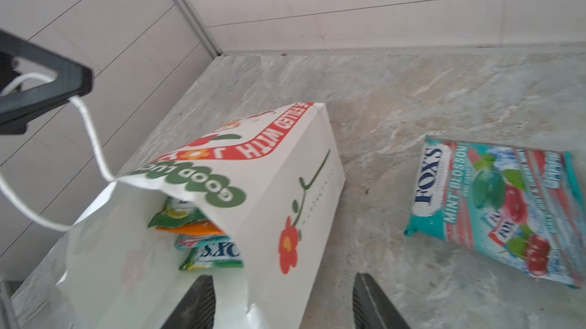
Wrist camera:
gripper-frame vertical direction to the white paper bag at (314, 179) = down
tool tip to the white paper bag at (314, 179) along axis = 183 millimetres
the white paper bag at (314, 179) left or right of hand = right
